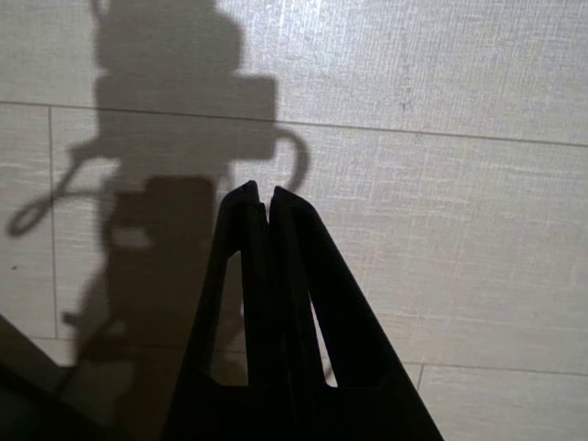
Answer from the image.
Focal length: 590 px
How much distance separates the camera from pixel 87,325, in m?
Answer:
0.476m
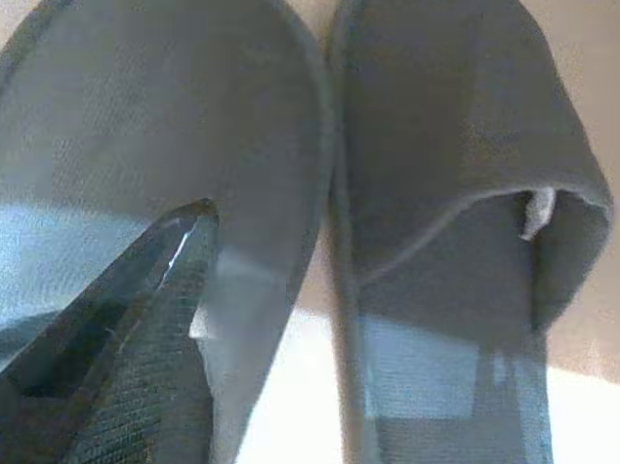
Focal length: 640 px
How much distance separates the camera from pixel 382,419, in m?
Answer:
0.237m
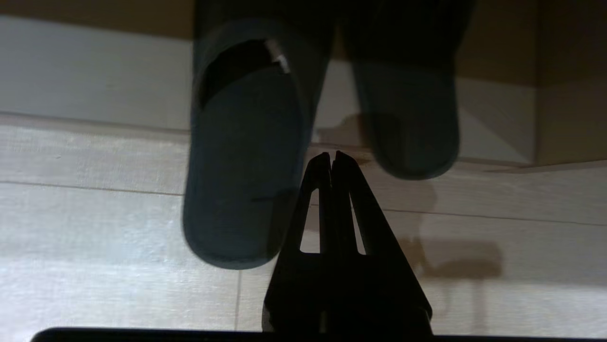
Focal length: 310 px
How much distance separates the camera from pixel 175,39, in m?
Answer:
0.255m
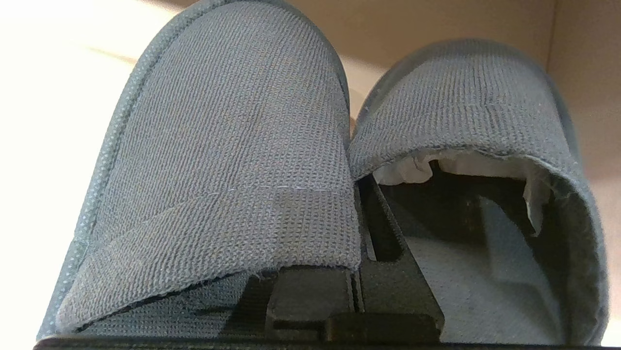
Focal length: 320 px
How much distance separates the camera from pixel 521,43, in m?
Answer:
0.389m
